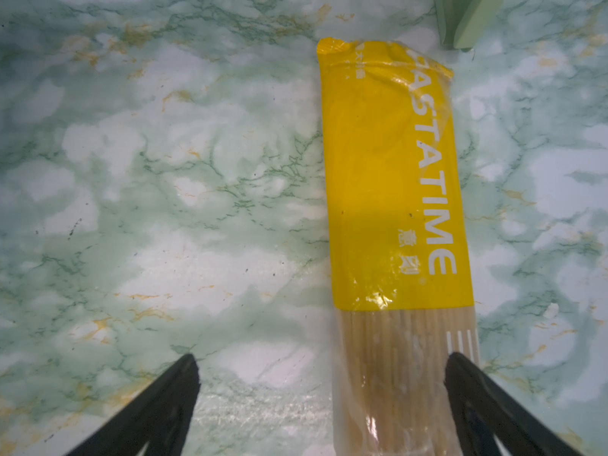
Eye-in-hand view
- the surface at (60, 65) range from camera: 20 centimeters
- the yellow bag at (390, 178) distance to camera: 13 centimeters
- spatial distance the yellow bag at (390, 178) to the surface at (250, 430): 16 centimeters
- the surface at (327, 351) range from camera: 16 centimeters
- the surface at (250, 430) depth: 16 centimeters
